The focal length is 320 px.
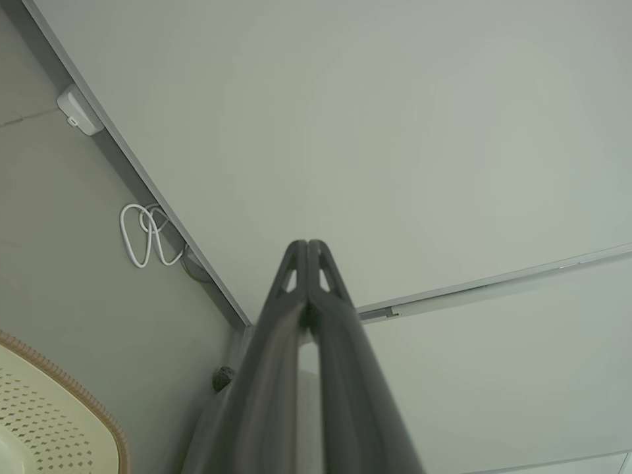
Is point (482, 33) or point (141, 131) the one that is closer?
point (482, 33)

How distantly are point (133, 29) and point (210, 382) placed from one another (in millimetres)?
808

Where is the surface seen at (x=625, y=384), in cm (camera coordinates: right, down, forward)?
(106.1, 50.8, 105.7)

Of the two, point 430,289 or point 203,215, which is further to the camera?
point 430,289

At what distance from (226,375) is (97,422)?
47.8cm

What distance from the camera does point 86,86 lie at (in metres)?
0.606

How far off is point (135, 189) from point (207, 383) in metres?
0.520

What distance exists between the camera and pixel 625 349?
0.957m

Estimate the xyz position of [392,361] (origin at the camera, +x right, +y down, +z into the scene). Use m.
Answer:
(0.248, 0.401, 1.044)

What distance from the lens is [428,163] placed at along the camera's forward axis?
2.193 feet

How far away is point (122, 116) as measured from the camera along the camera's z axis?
2.092ft

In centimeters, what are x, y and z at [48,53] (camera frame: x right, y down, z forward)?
(-55.1, -37.7, 62.4)

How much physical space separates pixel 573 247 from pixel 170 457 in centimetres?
102.6

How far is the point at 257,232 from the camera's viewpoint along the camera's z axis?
0.785m

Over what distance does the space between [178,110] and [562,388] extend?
1.434m

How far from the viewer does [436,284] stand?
855 mm

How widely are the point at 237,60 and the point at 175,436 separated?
77.4 centimetres

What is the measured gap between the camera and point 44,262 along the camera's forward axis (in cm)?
52.2

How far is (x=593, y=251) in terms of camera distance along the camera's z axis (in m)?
0.767

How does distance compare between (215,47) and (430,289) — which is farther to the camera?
(430,289)

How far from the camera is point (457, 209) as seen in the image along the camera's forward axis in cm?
72.5

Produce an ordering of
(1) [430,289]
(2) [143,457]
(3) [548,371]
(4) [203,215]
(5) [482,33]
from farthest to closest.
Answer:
(3) [548,371] → (1) [430,289] → (4) [203,215] → (2) [143,457] → (5) [482,33]

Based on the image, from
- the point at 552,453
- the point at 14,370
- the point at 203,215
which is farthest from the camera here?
the point at 552,453
